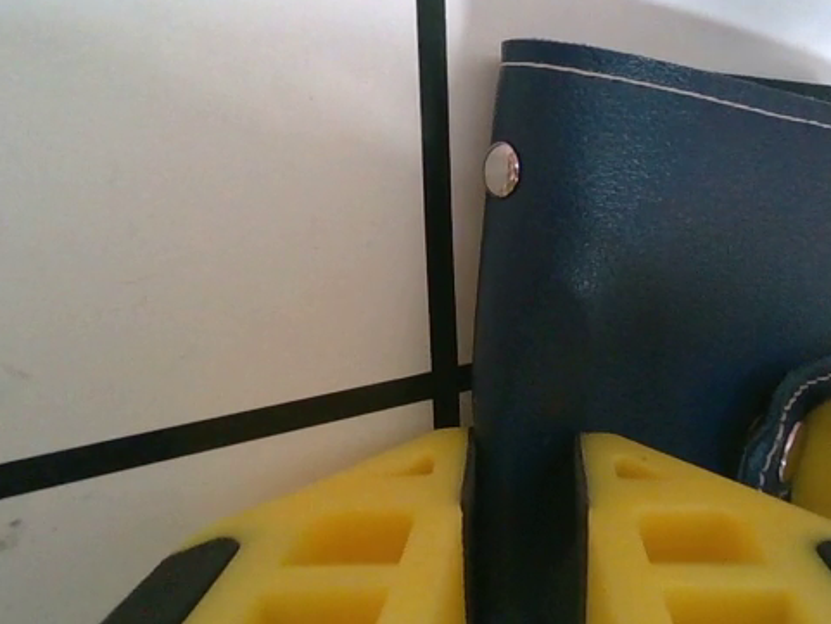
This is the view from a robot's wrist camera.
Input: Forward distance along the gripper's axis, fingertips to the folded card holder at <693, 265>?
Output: 0.3 inches
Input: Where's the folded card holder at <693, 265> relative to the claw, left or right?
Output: Right
